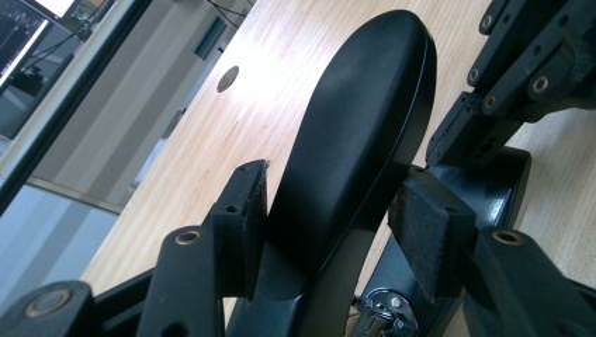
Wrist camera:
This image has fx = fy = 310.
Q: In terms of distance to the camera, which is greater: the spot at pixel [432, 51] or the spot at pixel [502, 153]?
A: The spot at pixel [502, 153].
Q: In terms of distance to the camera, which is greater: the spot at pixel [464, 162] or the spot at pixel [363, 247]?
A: The spot at pixel [464, 162].
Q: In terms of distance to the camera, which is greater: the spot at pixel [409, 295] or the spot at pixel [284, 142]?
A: The spot at pixel [284, 142].
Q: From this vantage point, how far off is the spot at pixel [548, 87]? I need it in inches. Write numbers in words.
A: Four inches.
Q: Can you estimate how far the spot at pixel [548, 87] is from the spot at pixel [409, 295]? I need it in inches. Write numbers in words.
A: Four inches.
